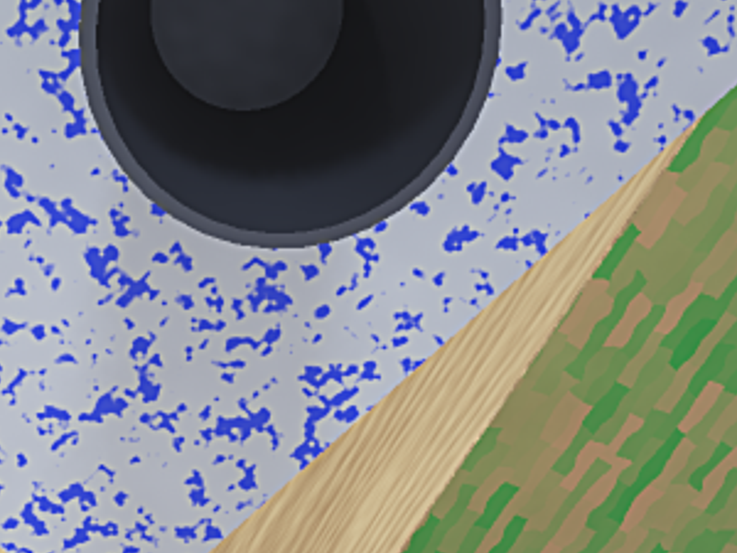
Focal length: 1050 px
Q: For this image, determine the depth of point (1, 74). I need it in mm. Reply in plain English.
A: It's about 253 millimeters away.
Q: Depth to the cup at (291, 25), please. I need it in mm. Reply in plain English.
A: Approximately 262 millimeters.
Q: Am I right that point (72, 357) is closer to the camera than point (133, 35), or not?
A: no
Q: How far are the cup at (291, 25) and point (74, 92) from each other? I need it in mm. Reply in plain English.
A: Close to 55 millimeters.
